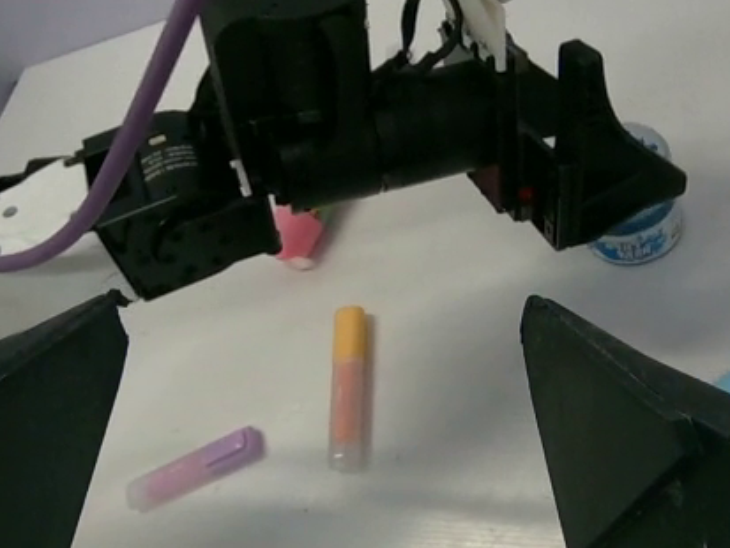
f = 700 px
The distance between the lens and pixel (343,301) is 0.548 m.
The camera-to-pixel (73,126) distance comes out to 0.873 m.
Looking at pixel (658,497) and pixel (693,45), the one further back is pixel (693,45).
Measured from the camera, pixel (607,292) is 0.456 m away.
